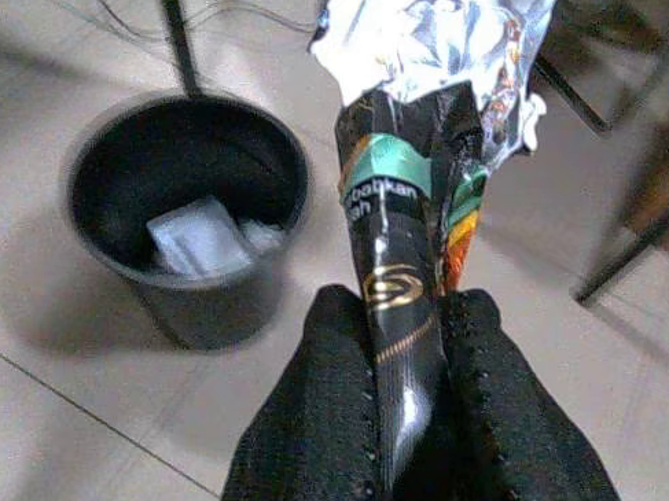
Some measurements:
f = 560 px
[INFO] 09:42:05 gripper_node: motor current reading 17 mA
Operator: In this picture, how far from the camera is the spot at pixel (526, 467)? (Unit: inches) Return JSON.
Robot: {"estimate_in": 2.3}
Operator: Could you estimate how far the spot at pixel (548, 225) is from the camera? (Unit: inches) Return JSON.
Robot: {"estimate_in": 35.6}
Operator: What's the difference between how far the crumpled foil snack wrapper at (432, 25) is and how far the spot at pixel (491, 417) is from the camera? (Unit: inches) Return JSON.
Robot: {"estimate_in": 1.8}
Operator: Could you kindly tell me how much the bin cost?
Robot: Sorry, I can't tell from the photo.
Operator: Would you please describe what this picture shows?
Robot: A gripper with two dark fingers holds a crumpled, shiny wrapper near a black bin with white items in it, on a pale tiled floor.
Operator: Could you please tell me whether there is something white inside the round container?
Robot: Yes, there is.
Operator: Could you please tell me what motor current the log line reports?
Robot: The log line reports a motor current of 17 mA.
